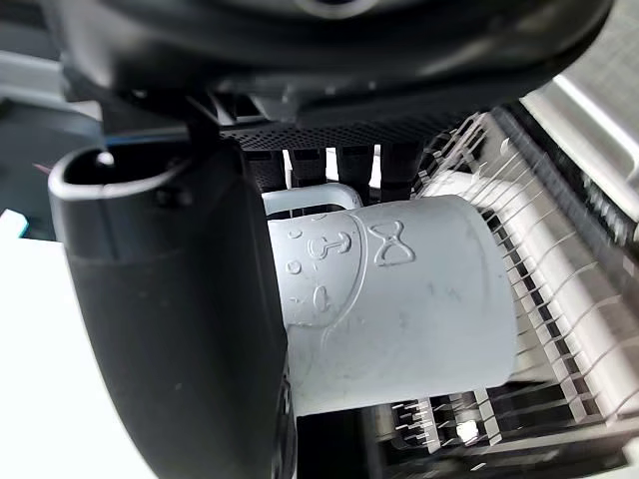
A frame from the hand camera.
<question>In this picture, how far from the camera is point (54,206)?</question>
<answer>Somewhere near 4.3 cm.</answer>
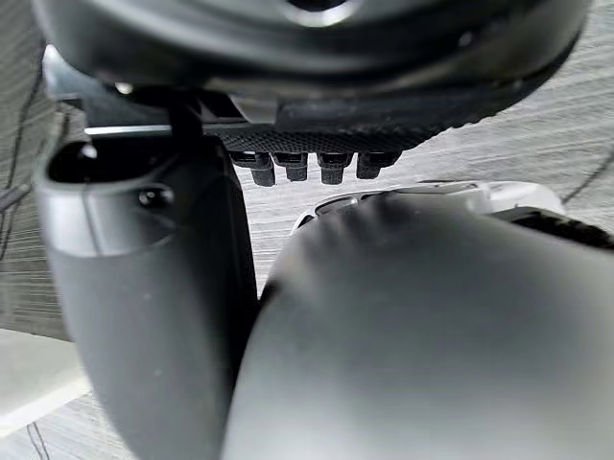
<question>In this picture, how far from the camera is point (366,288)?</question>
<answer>Somewhere near 8.3 cm.</answer>
